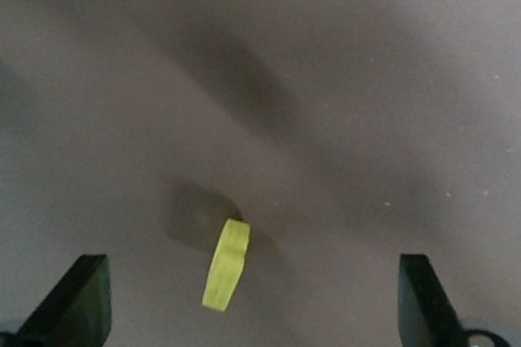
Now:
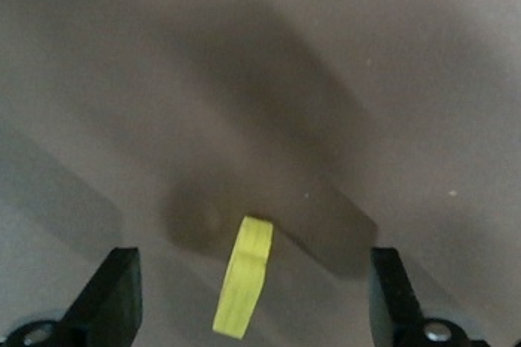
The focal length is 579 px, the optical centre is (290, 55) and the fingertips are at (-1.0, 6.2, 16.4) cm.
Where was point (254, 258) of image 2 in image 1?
[236, 251]
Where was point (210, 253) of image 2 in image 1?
[198, 245]
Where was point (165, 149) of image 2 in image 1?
[153, 148]
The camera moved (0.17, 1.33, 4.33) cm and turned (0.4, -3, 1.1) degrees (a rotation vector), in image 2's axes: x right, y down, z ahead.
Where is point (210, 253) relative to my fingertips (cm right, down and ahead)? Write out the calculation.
Same point in image 1: (198, 245)
Lens distortion: small
Corrected for the turn = (198, 245) rotated by (-0.4, 3, -1.1) degrees = (232, 250)
Shift in x = 232 - 210 = 22 px
Pixels from centre = 232 - 290 = -58 px
Depth = (focal length * move right - pixels from centre * move ahead) / shift = (579 * 0.17 - (-58) * 4.33) / 22 = (98.43 - (-251.14)) / 22 = 349.57 / 22 = 15.9 cm
Right of the camera = (x - centre x) * depth / focal length = (210 - 290) * 15.9 / 579 = -2.2 cm
Down from the camera = (y - centre y) * depth / focal length = (253 - 55) * 15.9 / 579 = 5.4 cm
Offset = (right, down, depth) - fingertips = (-2.2, 5.4, 15.9) - (-1.0, 6.2, 16.4) = (-1.2, -0.8, -0.5) cm
Between the fingers? yes
